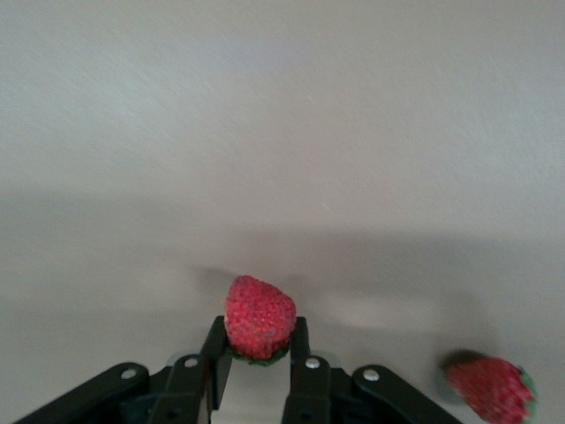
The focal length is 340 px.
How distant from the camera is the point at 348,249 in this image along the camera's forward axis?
0.168 meters

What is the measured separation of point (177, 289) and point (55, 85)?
0.113m

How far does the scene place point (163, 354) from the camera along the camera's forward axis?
6.89 inches

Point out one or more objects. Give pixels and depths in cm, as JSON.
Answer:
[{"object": "red strawberry", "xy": [260, 311], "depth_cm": 14.2}]

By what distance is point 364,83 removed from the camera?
15.9 cm

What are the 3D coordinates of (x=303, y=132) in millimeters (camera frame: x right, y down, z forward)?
(9, -39, 162)

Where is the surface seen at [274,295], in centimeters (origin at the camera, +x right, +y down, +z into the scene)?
(-0.4, 3.6, 15.0)

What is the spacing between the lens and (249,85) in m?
0.160

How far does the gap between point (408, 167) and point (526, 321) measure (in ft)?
0.330

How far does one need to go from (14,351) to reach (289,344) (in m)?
0.145

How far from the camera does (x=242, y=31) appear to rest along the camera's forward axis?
157mm

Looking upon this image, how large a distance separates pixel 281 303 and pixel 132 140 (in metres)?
0.104

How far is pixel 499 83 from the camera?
15.9 cm

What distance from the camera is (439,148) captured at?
16.3 cm

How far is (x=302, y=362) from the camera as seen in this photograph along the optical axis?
0.387 feet
